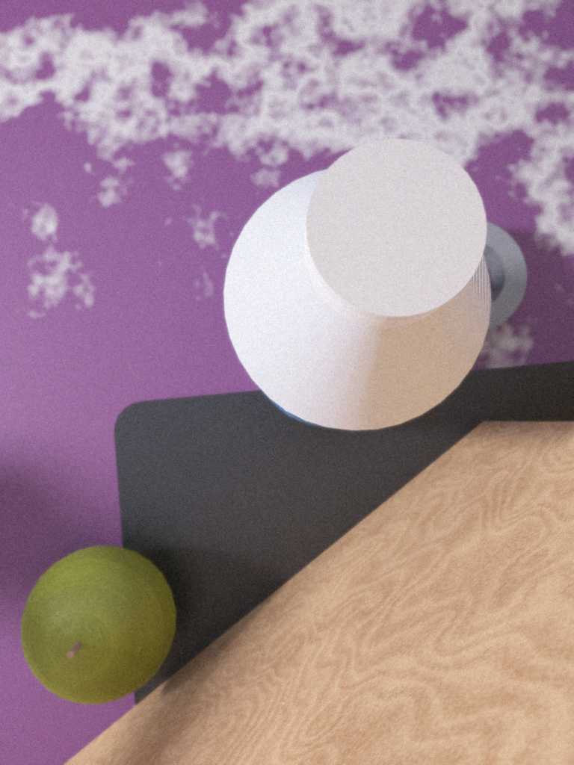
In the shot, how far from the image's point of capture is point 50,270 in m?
0.32

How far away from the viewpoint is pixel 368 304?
0.357 feet

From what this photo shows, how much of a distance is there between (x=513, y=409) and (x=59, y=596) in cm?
21.3

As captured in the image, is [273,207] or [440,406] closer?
[273,207]

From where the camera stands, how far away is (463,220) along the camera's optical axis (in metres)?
0.11

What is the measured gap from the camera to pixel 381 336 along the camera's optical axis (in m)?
0.13

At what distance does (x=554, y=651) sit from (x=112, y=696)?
20.1 cm

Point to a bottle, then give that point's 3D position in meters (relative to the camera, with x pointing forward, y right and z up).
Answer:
[372,271], at (0.109, 0.014, 0.018)

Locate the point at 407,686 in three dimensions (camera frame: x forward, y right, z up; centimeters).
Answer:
(13.5, 2.5, -6.2)

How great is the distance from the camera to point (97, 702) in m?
0.26

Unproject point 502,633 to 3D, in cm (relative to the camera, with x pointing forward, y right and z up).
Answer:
(12.7, 4.1, -4.8)

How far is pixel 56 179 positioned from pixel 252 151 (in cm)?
9.5

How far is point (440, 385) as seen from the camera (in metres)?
0.16

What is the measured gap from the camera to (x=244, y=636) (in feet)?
0.89

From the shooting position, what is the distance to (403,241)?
0.11 m

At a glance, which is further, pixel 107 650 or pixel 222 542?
pixel 222 542

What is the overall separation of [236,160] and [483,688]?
0.27m
